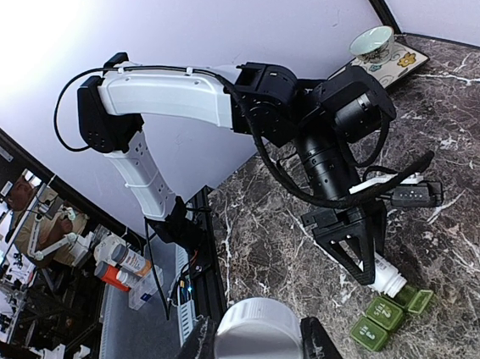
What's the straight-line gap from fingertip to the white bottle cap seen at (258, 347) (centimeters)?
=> 1.5
